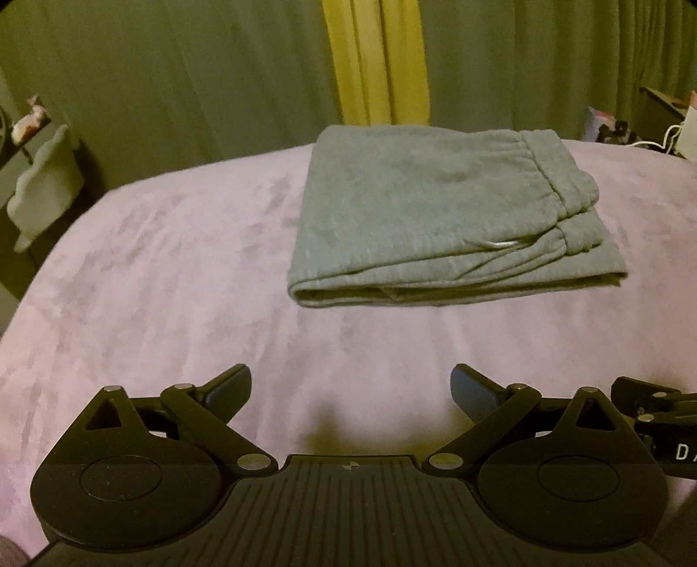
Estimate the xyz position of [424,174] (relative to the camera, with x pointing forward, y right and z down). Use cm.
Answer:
(33.3, 8.1, -12.5)

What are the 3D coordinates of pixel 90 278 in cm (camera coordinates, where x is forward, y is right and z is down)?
(41.1, -41.4, -2.1)

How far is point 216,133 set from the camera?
118.4cm

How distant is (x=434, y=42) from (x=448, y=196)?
95.5cm

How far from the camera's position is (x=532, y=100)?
95.2 centimetres

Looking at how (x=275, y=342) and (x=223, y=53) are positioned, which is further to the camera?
(x=223, y=53)

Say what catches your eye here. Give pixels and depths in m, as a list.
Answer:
- pink bed cover (174, 279): 0.368 m
- yellow strip (375, 61): 0.942 m

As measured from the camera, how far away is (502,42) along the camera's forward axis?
31.74 inches

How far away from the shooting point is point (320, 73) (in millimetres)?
990

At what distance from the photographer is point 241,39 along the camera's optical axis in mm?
880

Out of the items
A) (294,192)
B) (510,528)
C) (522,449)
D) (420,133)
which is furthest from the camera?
(294,192)

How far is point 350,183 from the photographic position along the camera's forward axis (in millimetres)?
343

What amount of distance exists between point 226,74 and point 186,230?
37.16 inches

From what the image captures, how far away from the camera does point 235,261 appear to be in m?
0.368

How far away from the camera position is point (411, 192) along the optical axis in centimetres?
31.9

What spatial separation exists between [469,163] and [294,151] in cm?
31.4

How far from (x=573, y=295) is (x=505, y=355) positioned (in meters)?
0.106

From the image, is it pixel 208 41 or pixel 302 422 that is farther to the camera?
pixel 208 41
